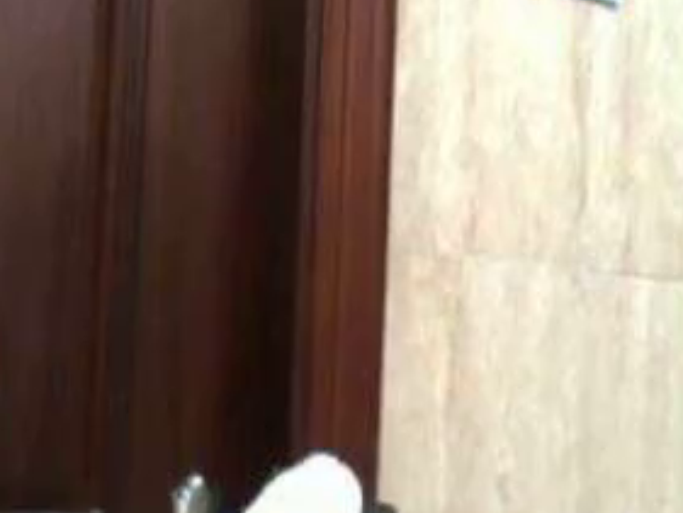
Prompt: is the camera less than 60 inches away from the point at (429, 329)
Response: Yes

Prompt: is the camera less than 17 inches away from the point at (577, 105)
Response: No

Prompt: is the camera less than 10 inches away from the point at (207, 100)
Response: No

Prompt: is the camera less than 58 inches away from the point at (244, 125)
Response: Yes

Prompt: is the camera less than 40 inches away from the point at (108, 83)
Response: Yes

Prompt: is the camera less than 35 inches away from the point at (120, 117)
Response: Yes

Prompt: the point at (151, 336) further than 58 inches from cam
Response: No

